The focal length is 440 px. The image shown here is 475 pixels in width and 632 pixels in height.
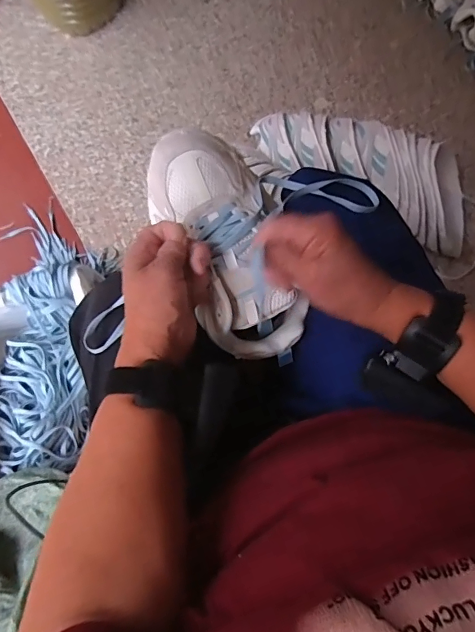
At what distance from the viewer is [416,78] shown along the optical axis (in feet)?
3.40

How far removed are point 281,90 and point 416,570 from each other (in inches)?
41.19

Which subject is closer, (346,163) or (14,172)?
(346,163)

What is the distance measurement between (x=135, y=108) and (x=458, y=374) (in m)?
0.96

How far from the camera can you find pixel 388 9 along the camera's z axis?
1.09 meters

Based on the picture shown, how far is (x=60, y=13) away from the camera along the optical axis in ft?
3.41

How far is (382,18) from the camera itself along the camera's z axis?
1.08m

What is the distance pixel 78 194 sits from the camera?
0.96m

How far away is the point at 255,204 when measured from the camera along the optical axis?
1.437 feet

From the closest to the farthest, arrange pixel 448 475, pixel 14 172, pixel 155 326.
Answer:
pixel 448 475 < pixel 155 326 < pixel 14 172

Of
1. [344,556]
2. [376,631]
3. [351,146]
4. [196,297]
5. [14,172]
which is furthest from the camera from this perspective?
[14,172]

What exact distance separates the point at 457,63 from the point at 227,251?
0.98 metres

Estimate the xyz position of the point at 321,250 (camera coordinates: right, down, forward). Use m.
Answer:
(0.061, -0.047, 0.320)

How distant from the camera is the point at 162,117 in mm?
1015

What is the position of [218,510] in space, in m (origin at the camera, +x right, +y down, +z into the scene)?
(-0.014, 0.145, 0.331)

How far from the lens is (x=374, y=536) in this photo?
0.831 feet

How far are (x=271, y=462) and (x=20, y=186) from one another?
88.9 cm

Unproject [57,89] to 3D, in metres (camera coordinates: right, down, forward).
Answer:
(-0.418, -0.526, 1.031)

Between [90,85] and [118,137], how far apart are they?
0.16 m

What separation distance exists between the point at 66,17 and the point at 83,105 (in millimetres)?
226

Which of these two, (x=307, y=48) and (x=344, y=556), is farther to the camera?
(x=307, y=48)

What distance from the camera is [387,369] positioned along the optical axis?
350 mm

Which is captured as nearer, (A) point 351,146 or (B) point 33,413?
(B) point 33,413
